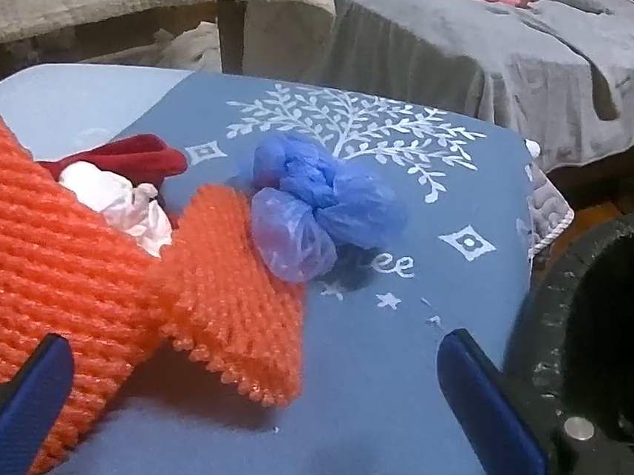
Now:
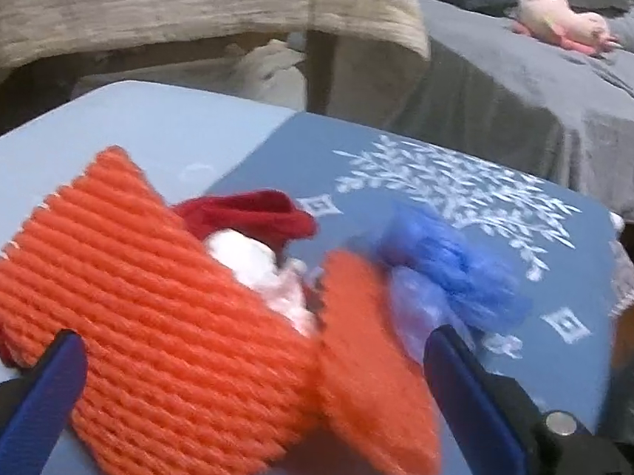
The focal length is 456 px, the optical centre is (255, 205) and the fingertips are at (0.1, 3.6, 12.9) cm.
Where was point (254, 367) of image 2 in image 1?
[97, 284]
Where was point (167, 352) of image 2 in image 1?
[15, 273]
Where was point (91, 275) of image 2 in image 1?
out of view
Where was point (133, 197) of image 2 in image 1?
out of view
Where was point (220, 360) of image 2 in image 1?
[64, 279]
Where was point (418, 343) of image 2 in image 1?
[280, 263]
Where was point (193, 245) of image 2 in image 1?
[36, 172]
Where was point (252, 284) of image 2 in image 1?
[99, 208]
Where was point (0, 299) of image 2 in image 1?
out of view
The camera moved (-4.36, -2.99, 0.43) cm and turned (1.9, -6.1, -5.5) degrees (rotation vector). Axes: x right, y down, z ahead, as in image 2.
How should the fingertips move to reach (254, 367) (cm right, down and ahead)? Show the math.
Same point in image 1: (97, 284)
Lens distortion: too large to triangulate
Depth: about 15.4 cm
Right of the camera: about 0.0 cm
Down from the camera: about 5.7 cm
Offset = (right, down, depth) - fingertips = (0.0, 5.7, 15.4) - (0.1, 3.6, 12.9) = (-0.1, 2.1, 2.5) cm
Would closing now pinch that exact spot? no
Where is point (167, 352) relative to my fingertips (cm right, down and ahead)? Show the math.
Same point in image 1: (15, 273)
Lens distortion: too large to triangulate
Depth: about 15.5 cm
Right of the camera: about -3.2 cm
Down from the camera: about 5.3 cm
Offset = (right, down, depth) - fingertips = (-3.2, 5.3, 15.5) - (0.1, 3.6, 12.9) = (-3.3, 1.7, 2.6) cm
Would closing now pinch that exact spot? no
